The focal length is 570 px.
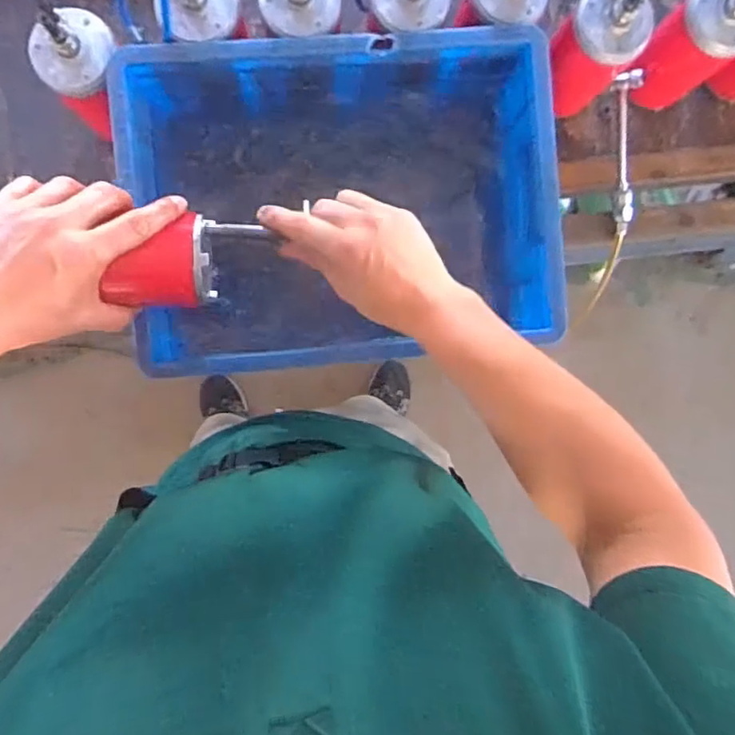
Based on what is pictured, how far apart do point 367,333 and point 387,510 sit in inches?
8.76

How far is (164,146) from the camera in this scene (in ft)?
1.89

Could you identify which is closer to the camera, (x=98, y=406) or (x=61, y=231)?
(x=61, y=231)

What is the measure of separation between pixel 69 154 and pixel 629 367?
1366 mm

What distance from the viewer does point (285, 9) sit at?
1.688ft

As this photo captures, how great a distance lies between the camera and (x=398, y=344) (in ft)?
1.63

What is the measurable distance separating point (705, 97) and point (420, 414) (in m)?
0.89

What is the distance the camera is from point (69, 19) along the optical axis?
499mm

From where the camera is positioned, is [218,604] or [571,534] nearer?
[218,604]

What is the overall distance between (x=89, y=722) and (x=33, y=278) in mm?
280

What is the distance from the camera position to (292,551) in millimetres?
350

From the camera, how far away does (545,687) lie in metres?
0.25

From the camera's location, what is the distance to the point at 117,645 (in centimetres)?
27.7

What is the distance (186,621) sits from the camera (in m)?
0.29

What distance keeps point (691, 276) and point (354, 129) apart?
1216 mm

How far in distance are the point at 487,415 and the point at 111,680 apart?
1.000 ft

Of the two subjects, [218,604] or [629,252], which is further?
[629,252]

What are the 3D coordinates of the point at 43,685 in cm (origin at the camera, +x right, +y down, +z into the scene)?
(-14.7, 14.5, 25.9)

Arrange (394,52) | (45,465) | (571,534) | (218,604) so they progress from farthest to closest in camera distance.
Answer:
1. (45,465)
2. (394,52)
3. (571,534)
4. (218,604)

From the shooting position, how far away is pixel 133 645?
276 mm

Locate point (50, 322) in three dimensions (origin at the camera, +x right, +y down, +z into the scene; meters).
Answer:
(-0.229, -0.033, 0.411)

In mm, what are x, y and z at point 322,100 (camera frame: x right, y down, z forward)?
(-46, -274, 585)

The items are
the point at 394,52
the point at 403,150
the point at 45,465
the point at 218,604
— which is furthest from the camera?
the point at 45,465
